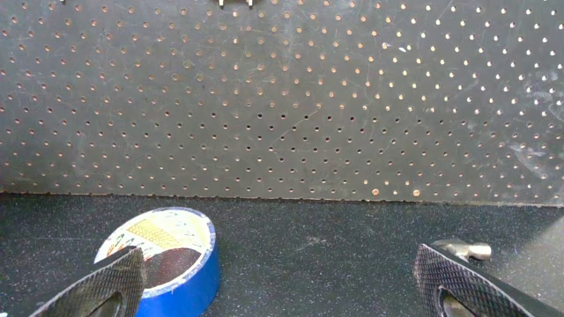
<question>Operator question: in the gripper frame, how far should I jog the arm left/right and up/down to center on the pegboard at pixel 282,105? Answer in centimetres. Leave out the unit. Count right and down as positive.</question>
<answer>[-0.2, 2.1]</answer>
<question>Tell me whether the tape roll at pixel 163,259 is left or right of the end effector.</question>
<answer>left</answer>
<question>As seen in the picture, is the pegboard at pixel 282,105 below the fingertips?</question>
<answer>no</answer>
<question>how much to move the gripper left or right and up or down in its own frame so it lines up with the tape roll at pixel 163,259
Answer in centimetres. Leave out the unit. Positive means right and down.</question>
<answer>[-11.4, 13.9]</answer>
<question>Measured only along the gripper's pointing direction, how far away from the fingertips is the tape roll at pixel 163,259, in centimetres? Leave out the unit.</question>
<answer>12.3</answer>
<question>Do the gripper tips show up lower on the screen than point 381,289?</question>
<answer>no</answer>
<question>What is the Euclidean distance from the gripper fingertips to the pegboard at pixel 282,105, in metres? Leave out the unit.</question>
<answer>0.233</answer>
